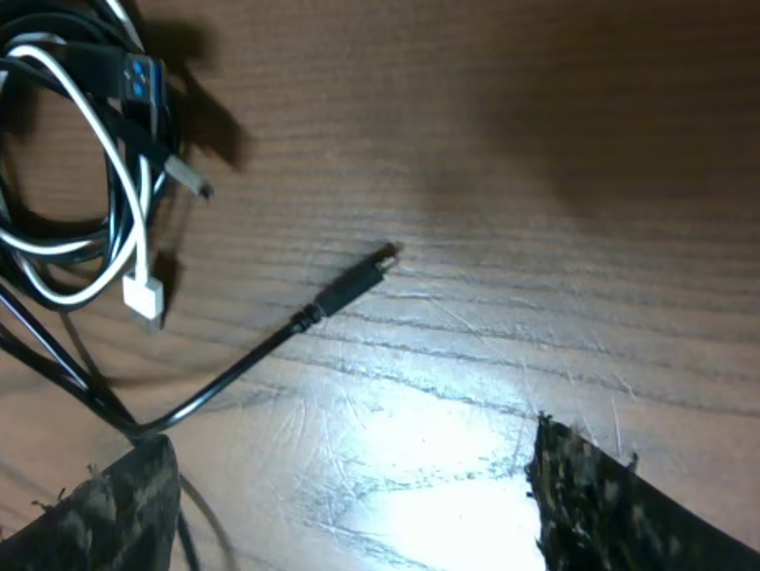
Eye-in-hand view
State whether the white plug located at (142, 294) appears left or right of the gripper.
Left, no doubt.
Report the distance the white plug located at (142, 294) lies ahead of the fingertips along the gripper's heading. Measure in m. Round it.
0.10 m.
